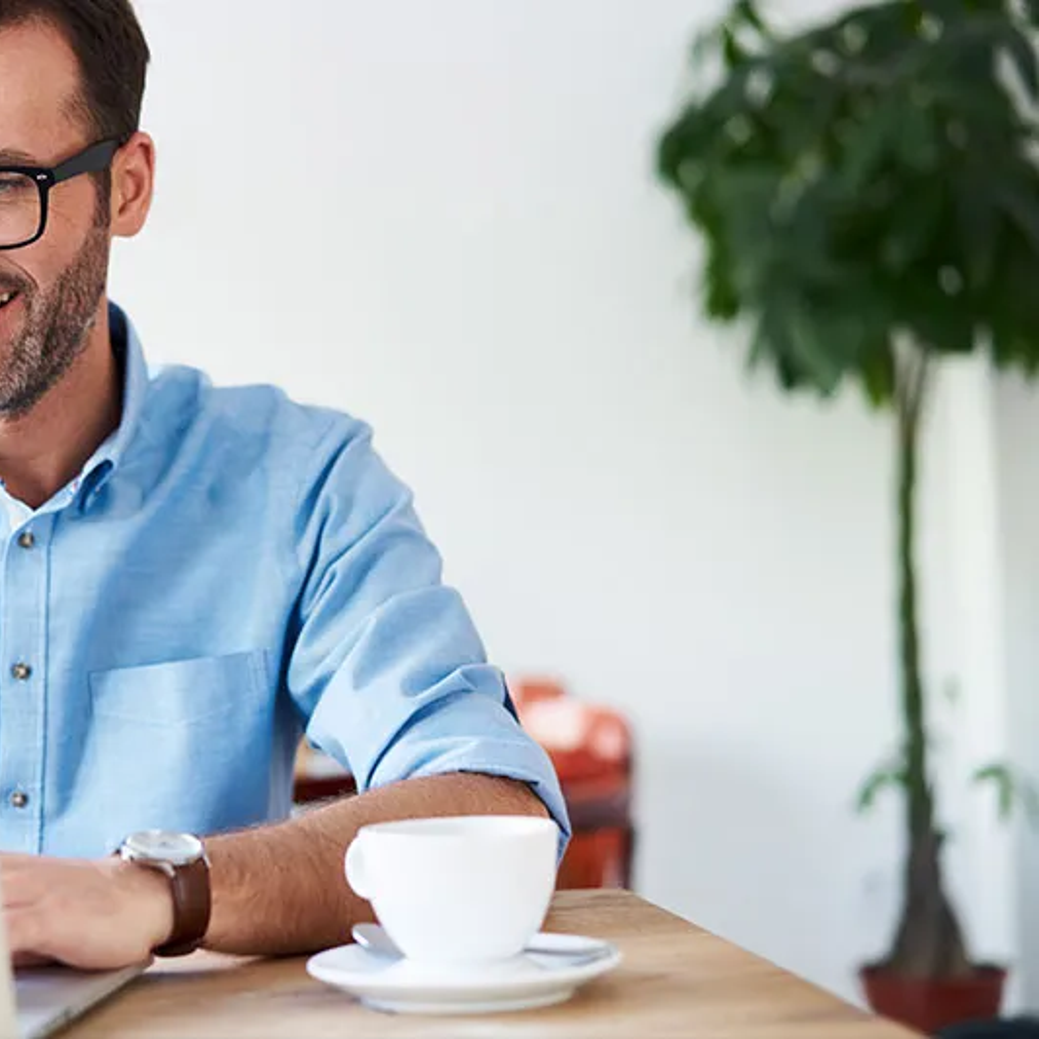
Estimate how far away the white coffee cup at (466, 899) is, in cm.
144.7
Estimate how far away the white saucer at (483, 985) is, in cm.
143.2
